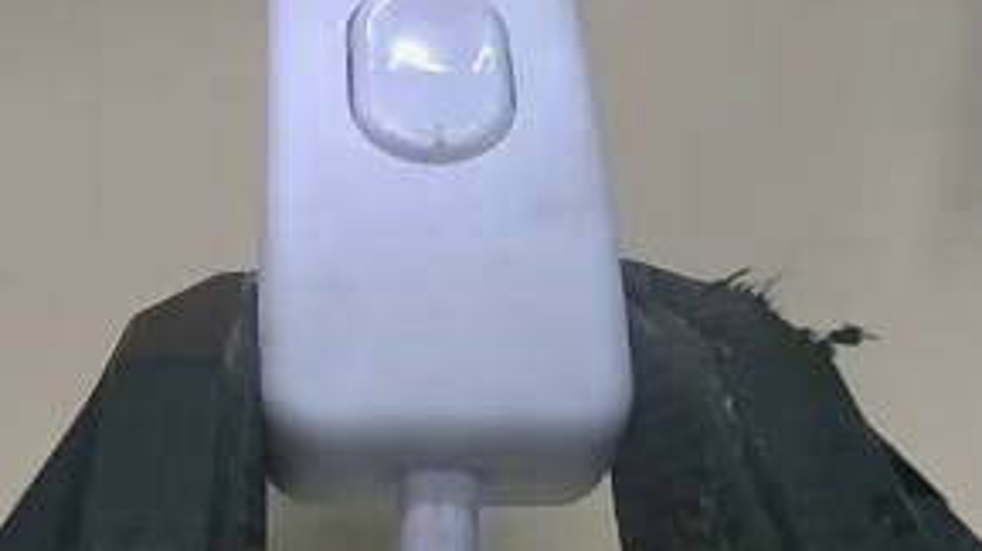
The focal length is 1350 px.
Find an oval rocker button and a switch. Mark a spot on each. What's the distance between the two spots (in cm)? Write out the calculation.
Oval rocker button: at (433, 66), depth: about 9.4 cm
Switch: at (433, 158), depth: about 9.0 cm
Offset across the image: about 0.6 cm
Depth offset = 9.4 - 9.0 = 0.4 cm
Distance = sqrt(offset across the image^2 + depth offset^2) = sqrt(0.6^2 + 0.4^2) = 0.7 cm
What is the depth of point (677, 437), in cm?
7.7
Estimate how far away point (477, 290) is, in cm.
8.6
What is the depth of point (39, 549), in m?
0.07
